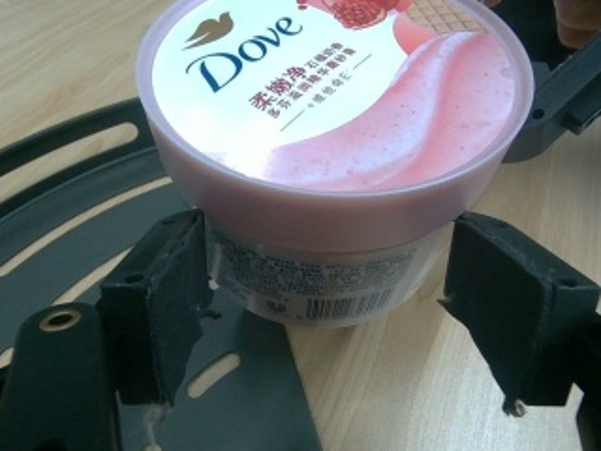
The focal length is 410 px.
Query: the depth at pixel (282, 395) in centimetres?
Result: 16.8 centimeters
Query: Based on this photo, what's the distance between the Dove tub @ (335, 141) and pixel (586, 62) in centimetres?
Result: 8.3 centimeters
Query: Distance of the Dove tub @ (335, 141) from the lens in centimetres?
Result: 7.7 centimeters
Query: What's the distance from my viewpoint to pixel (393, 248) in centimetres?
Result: 8.3 centimeters
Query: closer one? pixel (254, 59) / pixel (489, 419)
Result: Pixel (254, 59)
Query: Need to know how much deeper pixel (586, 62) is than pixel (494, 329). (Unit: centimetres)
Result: 3.3 centimeters
